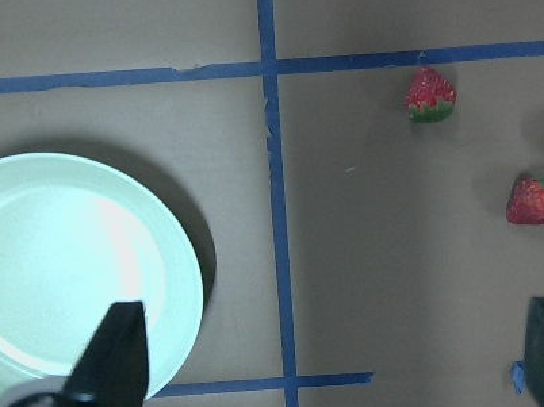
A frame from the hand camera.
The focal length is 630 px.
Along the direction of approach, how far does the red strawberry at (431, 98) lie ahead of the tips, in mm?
243 mm
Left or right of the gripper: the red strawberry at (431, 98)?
Right
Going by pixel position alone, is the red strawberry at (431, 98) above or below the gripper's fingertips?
Above
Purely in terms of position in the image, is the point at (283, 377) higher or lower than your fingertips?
Lower
